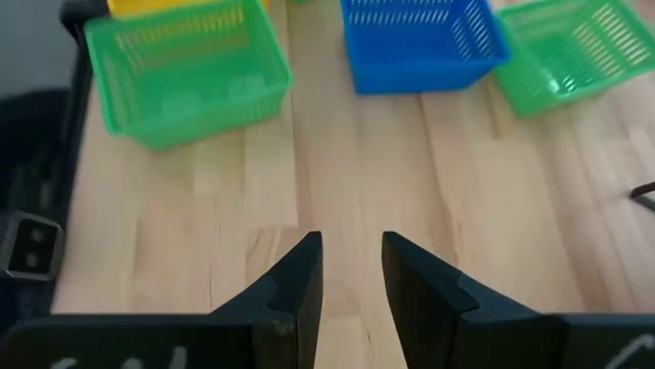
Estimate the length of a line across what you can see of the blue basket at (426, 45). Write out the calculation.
True size ≈ 15.1 cm
Edge pixels: (347, 47), (507, 47)
Apparent size = 507 - 347 = 160 px
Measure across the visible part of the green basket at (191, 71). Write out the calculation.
True size ≈ 15.0 cm
Edge pixels: (100, 91), (281, 51)
Apparent size = √((281 - 100)² + (91 - 51)²) = 185 px
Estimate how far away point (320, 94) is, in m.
0.344
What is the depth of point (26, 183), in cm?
25.2
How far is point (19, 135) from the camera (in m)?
0.300
